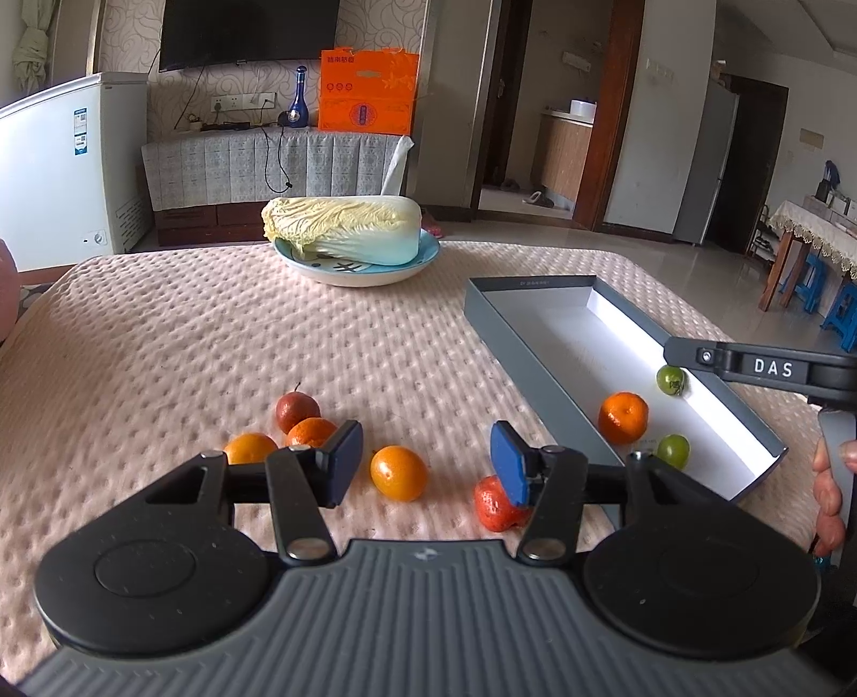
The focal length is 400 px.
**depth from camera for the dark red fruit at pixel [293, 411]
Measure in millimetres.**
239 millimetres.

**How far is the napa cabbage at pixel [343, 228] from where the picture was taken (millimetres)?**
437 millimetres.

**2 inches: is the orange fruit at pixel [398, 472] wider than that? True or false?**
False.

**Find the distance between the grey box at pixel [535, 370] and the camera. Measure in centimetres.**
29.1 centimetres.

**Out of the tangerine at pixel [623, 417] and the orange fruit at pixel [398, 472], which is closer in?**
The orange fruit.

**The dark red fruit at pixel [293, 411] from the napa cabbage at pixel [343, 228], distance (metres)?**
0.261 metres.

